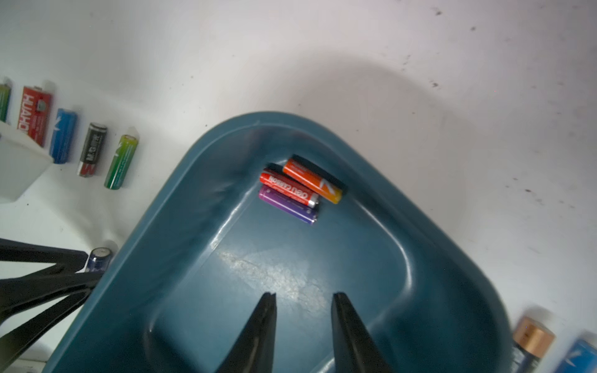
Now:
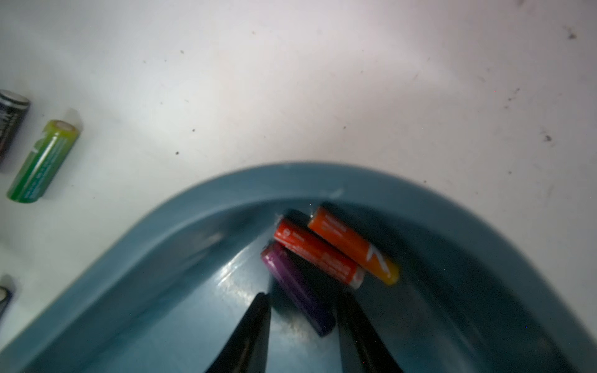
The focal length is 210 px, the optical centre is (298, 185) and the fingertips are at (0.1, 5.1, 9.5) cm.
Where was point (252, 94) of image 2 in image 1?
[237, 95]
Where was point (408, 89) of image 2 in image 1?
[334, 71]
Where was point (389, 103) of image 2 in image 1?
[324, 82]
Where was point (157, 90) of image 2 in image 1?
[180, 105]
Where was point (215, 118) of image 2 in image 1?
[217, 115]
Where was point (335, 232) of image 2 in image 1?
[299, 172]
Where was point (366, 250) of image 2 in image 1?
[319, 182]
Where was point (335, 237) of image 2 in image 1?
[299, 175]
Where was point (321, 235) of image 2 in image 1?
[290, 175]
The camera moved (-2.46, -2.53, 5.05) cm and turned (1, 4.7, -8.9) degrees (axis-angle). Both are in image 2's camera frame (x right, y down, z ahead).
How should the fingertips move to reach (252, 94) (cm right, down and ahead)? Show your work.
In image 1: (237, 95)
Lens distortion: small
Corrected for the turn = (237, 95) rotated by (-1, -4.7, 8.9) degrees = (233, 87)
Parallax in x = 233 - 252 = -19 px
Pixels from centre = 233 - 298 = -65 px
Depth = (focal length × move right - pixels from centre × move ahead) / parallax = (210 × (-2.46) - (-65) × 5.05) / (-19) = (-516.6 - (-328.25)) / (-19) = -188.35 / (-19) = 9.9 cm
Right of the camera ≈ -2.2 cm
Down from the camera ≈ -4.1 cm
Offset = (right, down, depth) - fingertips = (-2.2, -4.1, 9.9) - (0.1, 5.1, 9.5) = (-2.3, -9.2, 0.4) cm
Would closing now pinch that exact spot? no
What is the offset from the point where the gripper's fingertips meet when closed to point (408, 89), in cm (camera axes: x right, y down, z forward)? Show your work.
In image 1: (334, 71)
Lens distortion: small
Corrected for the turn = (334, 71) rotated by (-1, -4.7, 8.9) degrees = (333, 83)
Parallax in x = 333 - 408 = -75 px
Pixels from centre = 333 - 298 = 35 px
Depth = (focal length × move right - pixels from centre × move ahead) / parallax = (210 × (-2.46) - 35 × 5.05) / (-75) = (-516.6 - 176.75) / (-75) = -693.35 / (-75) = 9.2 cm
Right of the camera ≈ 4.8 cm
Down from the camera ≈ -4.0 cm
Offset = (right, down, depth) - fingertips = (4.8, -4.0, 9.2) - (0.1, 5.1, 9.5) = (4.7, -9.1, -0.3) cm
Would closing now pinch that exact spot? no
